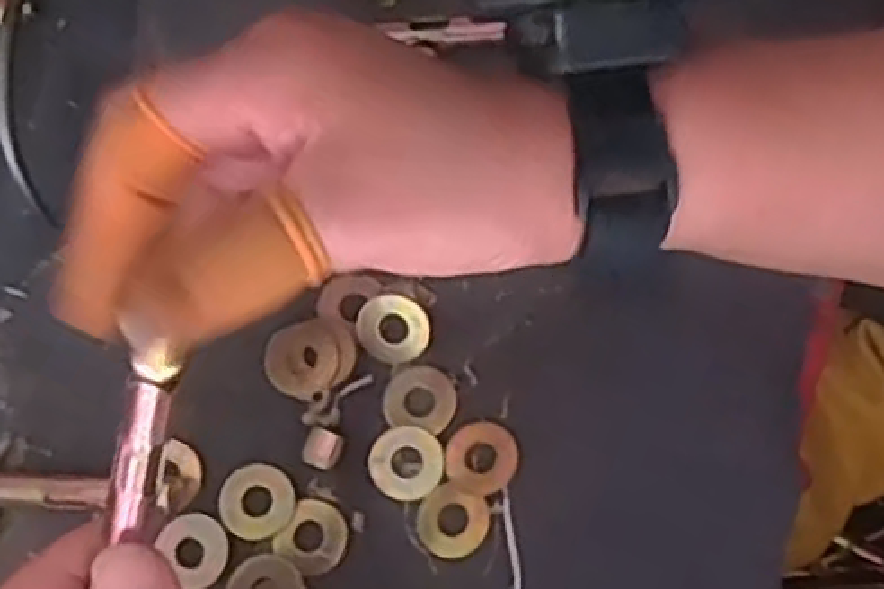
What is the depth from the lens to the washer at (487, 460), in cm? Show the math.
Edges: (487, 420), (487, 499)
Physical span across the line of sight: about 2.6 cm
Apparent span = 499 - 420 = 79 px
Focal length: about 1010 px
Distance = focal length * physical span / apparent span = 1010 * 2.6 / 79 = 33.2 cm
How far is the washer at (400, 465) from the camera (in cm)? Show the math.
Edges: (405, 426), (405, 503)
Physical span across the line of sight: about 2.6 cm
Apparent span = 503 - 426 = 77 px
Distance = focal length * physical span / apparent span = 1010 * 2.6 / 77 = 34.1 cm
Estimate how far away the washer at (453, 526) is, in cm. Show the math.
Edges: (449, 482), (449, 561)
Physical span across the line of sight: about 2.6 cm
Apparent span = 561 - 482 = 79 px
Distance = focal length * physical span / apparent span = 1010 * 2.6 / 79 = 33.2 cm
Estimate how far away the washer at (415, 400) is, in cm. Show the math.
Edges: (382, 400), (458, 400)
Physical span across the line of sight: about 2.6 cm
Apparent span = 458 - 382 = 76 px
Distance = focal length * physical span / apparent span = 1010 * 2.6 / 76 = 34.6 cm
